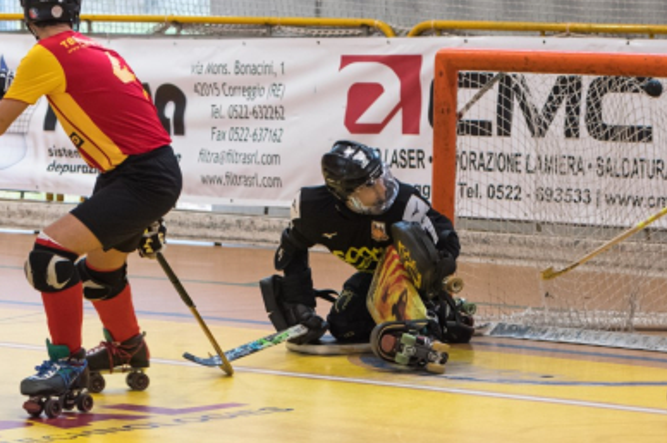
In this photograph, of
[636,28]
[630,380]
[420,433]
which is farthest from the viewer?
[636,28]

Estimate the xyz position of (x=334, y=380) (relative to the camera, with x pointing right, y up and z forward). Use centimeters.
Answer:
(0, -68, 1366)

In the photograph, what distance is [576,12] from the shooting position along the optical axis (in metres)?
23.6

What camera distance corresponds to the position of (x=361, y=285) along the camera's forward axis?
49.1ft

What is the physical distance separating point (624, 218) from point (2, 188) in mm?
8468

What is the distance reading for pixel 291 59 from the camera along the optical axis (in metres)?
22.0

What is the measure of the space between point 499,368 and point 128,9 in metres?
13.3

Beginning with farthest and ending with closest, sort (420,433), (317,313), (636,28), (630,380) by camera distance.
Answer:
(636,28) > (317,313) > (630,380) > (420,433)

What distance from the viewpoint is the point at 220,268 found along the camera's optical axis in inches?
816

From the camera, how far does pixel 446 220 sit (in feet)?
49.0

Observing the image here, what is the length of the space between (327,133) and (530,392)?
8.61m

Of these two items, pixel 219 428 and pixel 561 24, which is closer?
pixel 219 428

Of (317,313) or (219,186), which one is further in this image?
(219,186)

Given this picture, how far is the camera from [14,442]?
11060 mm

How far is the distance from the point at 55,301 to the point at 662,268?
567 cm

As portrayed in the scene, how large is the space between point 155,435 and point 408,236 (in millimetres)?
3142

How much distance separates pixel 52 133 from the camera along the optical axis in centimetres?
2398

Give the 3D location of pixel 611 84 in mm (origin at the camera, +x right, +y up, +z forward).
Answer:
(1600, 788, 18395)

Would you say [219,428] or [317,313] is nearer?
[219,428]

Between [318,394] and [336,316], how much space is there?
6.51ft

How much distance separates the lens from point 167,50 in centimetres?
2297

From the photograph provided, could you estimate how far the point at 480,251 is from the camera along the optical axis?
1977cm

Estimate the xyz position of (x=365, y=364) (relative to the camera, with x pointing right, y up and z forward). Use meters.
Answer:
(0.14, -0.65, 14.35)
